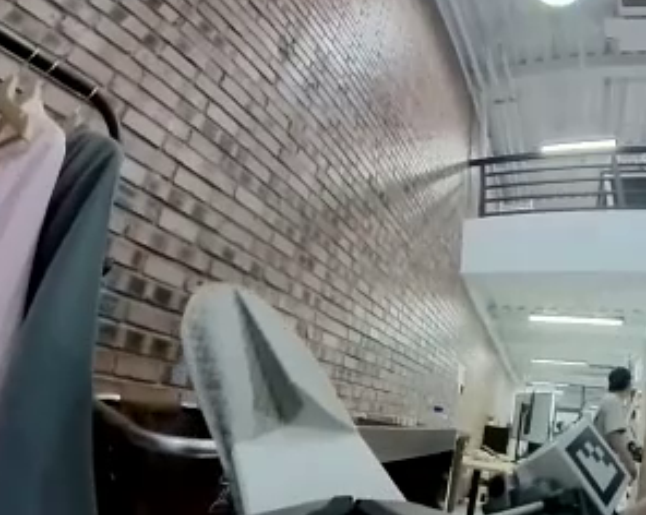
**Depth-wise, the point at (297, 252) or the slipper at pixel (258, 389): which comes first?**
the slipper at pixel (258, 389)

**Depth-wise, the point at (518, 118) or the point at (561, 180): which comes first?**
the point at (561, 180)

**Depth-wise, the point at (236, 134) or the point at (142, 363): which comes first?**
the point at (142, 363)

